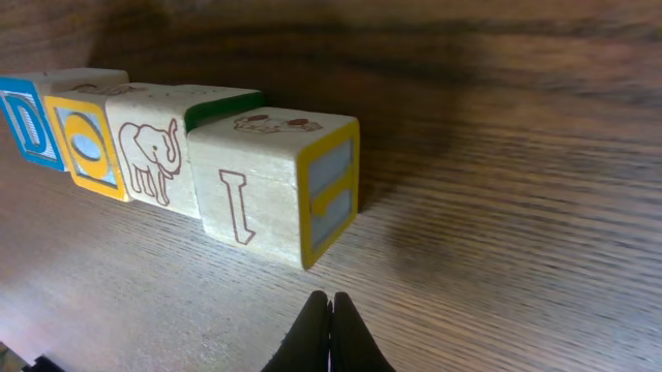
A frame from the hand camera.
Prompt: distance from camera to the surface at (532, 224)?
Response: 7.7 cm

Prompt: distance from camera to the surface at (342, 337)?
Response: 6.7 cm

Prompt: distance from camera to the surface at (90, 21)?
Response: 12.5 cm

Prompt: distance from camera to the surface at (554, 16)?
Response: 6.2 cm

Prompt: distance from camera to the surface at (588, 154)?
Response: 6.7 cm

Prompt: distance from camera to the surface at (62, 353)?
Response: 34.3 cm

